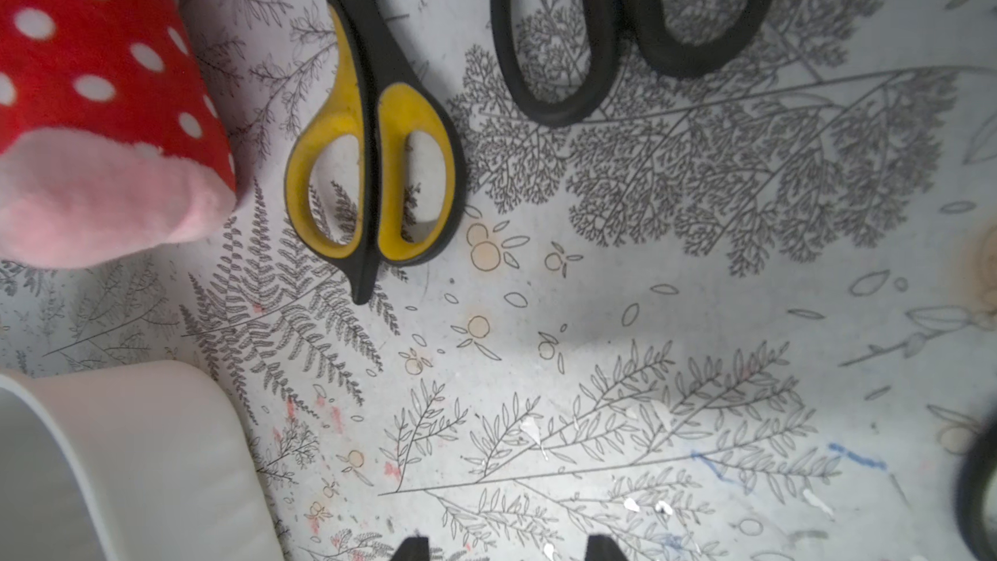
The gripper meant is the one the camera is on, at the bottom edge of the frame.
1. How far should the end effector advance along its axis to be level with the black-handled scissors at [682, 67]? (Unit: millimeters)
58 mm
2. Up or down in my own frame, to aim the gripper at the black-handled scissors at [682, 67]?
up
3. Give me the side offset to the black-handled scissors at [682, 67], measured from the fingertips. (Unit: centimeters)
right by 4.5 cm
